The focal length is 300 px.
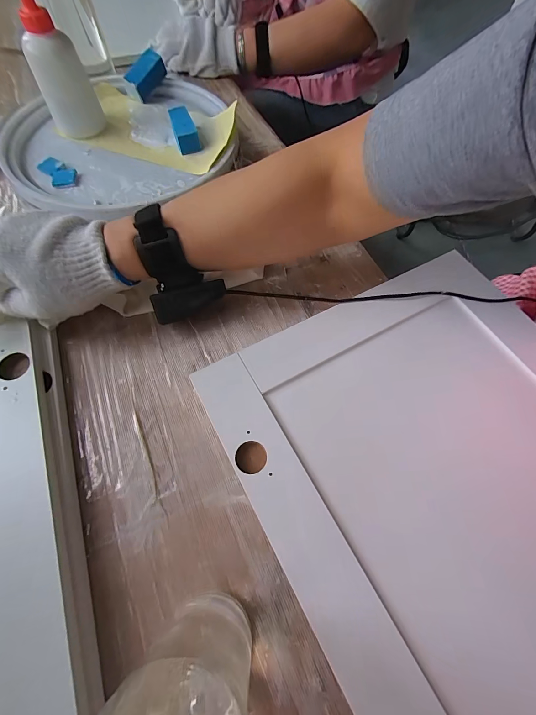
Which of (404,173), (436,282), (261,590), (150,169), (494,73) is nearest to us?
(494,73)

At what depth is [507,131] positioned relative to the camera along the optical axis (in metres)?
0.158

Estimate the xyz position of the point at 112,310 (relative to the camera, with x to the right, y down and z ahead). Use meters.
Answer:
(-0.162, -0.049, 0.315)

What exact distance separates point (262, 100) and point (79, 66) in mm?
414

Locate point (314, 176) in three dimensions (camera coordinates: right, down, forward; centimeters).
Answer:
(3.6, -13.9, 23.2)

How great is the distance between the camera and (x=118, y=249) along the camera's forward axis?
24.8cm

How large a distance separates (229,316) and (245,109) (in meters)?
0.385

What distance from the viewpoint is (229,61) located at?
515mm

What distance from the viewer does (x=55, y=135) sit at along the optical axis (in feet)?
1.336

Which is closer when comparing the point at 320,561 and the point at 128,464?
the point at 320,561

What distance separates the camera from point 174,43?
50.2 cm

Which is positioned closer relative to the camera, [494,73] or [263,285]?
[494,73]

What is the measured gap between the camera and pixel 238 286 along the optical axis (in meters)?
0.336

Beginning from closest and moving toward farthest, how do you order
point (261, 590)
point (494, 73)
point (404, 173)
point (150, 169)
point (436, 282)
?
point (494, 73), point (404, 173), point (261, 590), point (436, 282), point (150, 169)

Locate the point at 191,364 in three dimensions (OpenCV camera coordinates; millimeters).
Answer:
(-75, 7, 297)

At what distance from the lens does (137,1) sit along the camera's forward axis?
30.41 inches

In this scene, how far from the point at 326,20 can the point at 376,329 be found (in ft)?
1.731

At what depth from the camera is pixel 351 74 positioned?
0.672m

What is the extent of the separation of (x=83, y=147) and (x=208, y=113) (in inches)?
7.26

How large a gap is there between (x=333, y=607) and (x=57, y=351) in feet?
1.019

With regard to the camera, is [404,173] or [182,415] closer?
[404,173]

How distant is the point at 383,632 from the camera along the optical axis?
200mm
